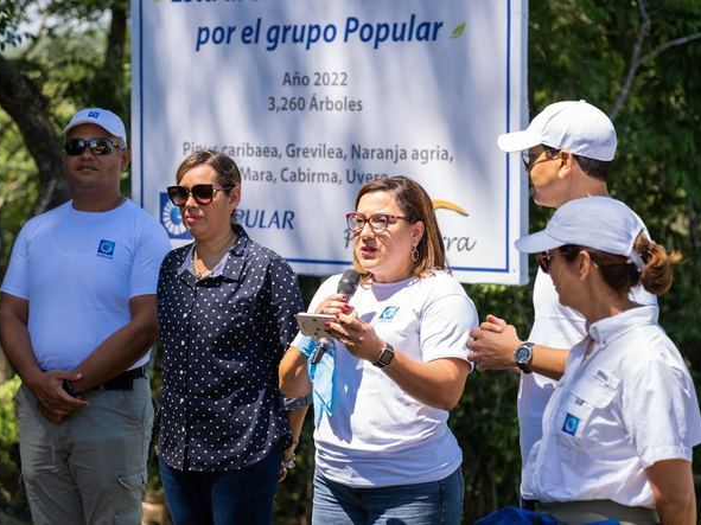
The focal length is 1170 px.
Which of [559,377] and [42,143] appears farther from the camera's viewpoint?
[42,143]

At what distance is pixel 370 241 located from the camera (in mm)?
3611

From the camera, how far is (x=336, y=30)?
5254mm

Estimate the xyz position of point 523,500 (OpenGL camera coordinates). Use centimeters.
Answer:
(47, -64, -315)

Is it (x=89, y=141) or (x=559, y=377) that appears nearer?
(x=559, y=377)

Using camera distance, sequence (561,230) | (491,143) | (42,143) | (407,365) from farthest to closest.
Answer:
1. (42,143)
2. (491,143)
3. (407,365)
4. (561,230)

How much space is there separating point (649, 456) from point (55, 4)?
848 centimetres

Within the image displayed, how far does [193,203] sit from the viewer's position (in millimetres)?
4066

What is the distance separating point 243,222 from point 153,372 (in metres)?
3.41

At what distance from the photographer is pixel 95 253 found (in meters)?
4.47

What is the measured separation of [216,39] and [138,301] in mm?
1671

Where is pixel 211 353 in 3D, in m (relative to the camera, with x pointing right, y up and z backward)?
(-0.47, -0.31, -3.93)

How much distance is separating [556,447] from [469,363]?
2.39ft

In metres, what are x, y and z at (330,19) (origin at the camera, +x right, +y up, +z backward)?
(-0.09, 1.09, -5.27)

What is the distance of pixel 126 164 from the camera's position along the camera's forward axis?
4882 mm

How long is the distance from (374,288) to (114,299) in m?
1.25

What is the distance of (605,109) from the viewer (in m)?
7.89

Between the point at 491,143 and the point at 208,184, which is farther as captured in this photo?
the point at 491,143

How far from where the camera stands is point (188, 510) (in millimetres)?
4031

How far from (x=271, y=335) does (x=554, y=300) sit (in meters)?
1.01

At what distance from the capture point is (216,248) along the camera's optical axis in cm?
410

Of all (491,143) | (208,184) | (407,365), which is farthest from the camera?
(491,143)

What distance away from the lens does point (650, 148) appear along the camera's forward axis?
7806mm
